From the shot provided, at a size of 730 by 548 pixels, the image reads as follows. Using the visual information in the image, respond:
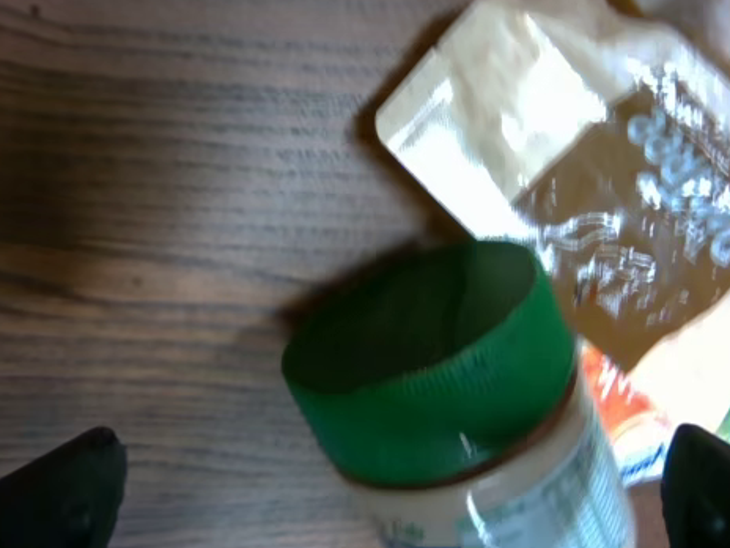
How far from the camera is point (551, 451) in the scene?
0.326 ft

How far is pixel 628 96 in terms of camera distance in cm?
13.2

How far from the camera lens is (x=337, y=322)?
13.3cm

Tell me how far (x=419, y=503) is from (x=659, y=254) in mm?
103

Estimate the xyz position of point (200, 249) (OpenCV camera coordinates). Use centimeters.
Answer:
(-4.4, -0.6, 13.7)

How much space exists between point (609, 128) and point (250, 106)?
96 mm

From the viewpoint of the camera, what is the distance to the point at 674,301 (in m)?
0.152

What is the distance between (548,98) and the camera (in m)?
0.133

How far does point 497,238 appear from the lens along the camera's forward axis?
0.139 m

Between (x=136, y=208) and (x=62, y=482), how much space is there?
73mm

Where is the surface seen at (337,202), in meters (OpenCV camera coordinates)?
(-0.008, -0.020, 0.147)

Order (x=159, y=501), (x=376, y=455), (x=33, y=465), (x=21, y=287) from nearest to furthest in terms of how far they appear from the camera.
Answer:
(x=33, y=465)
(x=376, y=455)
(x=21, y=287)
(x=159, y=501)

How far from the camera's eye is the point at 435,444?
0.096 metres

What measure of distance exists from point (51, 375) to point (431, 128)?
117 millimetres

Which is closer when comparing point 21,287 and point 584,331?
point 21,287

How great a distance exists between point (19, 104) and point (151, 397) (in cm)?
7.8

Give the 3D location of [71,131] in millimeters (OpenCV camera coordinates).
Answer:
(-70, -34, 123)

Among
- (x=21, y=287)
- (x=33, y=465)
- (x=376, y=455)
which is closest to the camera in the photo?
(x=33, y=465)

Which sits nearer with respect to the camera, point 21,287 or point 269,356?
point 21,287

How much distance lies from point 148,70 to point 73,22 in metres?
0.018

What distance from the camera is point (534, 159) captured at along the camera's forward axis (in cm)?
13.8

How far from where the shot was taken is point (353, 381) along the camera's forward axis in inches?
3.93
